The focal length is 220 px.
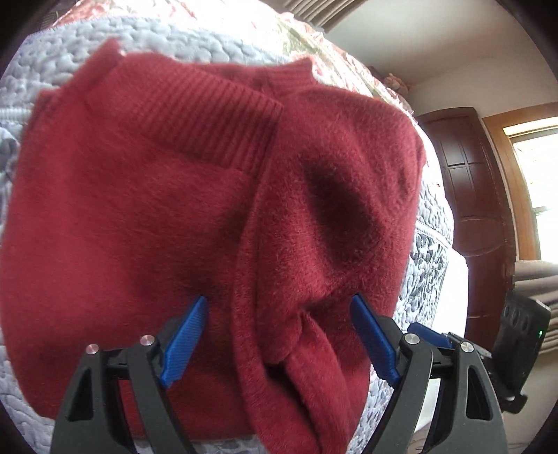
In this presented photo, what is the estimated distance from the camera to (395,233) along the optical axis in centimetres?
11.8

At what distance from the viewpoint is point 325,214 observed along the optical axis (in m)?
0.11

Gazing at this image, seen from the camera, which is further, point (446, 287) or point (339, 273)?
point (446, 287)

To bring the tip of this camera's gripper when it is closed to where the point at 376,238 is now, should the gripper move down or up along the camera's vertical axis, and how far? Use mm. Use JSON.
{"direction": "up", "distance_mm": 34}

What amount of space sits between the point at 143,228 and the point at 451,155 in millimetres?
1529

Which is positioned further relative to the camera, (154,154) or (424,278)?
(424,278)

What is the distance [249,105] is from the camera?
126 millimetres

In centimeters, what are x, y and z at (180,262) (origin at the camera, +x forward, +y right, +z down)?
(11.5, -5.7, 1.5)

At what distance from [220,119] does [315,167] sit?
0.236 feet

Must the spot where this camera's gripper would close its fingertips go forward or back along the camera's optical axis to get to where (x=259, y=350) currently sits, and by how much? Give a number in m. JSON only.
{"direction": "back", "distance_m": 0.027}

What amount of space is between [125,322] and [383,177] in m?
0.18

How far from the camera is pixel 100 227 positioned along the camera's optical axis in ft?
0.30

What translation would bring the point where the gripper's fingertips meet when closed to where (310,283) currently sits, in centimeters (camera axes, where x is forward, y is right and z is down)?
(-2.1, 1.7, -1.0)

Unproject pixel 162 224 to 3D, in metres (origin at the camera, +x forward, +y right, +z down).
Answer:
(0.110, -0.067, -0.007)

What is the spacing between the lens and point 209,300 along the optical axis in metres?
0.12

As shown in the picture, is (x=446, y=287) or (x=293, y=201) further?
(x=446, y=287)

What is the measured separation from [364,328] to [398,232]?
0.208 feet

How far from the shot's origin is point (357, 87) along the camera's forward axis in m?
0.73

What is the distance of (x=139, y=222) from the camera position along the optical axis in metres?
0.10

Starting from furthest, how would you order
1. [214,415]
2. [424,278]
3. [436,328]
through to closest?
[436,328] > [424,278] > [214,415]

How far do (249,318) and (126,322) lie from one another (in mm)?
76

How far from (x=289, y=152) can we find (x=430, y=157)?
1.12 m

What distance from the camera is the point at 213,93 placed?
117 mm

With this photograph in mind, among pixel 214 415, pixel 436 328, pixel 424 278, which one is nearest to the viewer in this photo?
pixel 214 415

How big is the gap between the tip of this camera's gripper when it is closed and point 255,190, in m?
0.07

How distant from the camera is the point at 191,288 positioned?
0.12 metres

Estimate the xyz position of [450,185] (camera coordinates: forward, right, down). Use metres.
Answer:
(0.940, 1.029, -0.305)
